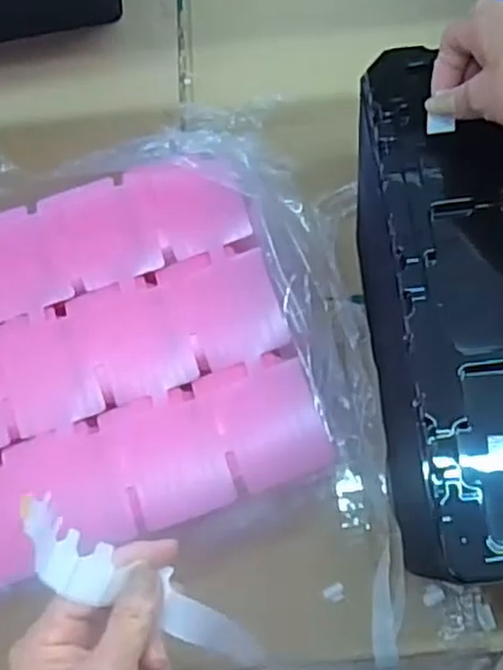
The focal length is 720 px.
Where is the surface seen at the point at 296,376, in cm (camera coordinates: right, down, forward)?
(3.6, 3.3, 57.8)

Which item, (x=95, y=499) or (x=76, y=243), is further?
(x=76, y=243)

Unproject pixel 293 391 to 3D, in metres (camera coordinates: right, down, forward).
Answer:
(0.034, 0.045, 0.574)

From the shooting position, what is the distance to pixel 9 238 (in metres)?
0.651

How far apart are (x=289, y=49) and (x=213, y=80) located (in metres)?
0.097

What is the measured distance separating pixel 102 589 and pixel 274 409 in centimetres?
22.5

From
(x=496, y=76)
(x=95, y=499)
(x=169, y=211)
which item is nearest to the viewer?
(x=496, y=76)

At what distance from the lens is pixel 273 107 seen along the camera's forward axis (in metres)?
0.690

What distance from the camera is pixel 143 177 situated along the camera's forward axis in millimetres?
654

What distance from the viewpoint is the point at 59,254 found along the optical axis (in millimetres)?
639

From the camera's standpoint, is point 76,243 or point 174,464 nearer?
point 174,464

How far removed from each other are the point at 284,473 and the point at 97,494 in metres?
0.148

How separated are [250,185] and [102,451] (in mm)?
258

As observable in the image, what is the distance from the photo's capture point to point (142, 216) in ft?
2.106

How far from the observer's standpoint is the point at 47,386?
608mm

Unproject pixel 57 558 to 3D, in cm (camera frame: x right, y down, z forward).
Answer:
(-10.0, 11.5, 38.6)

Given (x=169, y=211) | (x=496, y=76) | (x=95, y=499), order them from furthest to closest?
(x=169, y=211)
(x=95, y=499)
(x=496, y=76)

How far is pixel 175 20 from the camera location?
820 mm

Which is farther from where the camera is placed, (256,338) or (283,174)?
(283,174)

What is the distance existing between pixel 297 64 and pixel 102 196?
306 mm

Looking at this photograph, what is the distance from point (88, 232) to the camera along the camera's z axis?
2.114 ft

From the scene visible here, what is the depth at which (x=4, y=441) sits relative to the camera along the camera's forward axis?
0.605 metres

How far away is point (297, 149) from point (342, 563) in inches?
15.27
